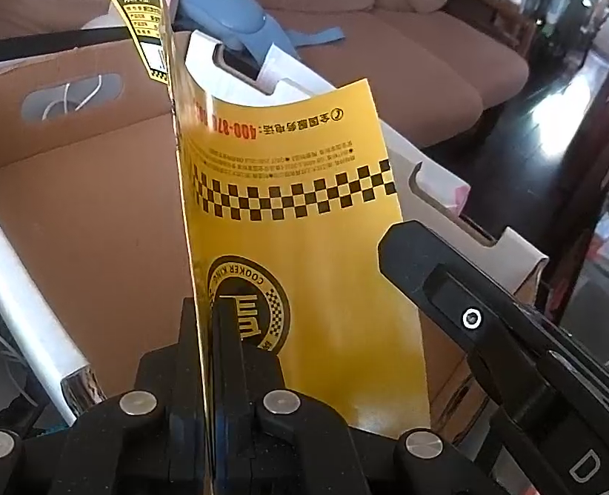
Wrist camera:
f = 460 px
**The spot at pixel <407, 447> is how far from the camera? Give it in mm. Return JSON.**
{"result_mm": 73}

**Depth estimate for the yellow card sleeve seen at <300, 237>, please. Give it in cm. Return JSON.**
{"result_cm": 15.1}

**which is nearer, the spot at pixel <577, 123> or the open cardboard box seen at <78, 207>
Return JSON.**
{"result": "open cardboard box seen at <78, 207>"}

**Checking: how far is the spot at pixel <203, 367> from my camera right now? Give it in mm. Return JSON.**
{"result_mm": 91}

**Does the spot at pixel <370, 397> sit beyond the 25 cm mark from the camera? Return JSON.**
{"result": false}

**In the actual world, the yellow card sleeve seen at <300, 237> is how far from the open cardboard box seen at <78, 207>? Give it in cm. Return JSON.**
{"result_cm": 13.3}

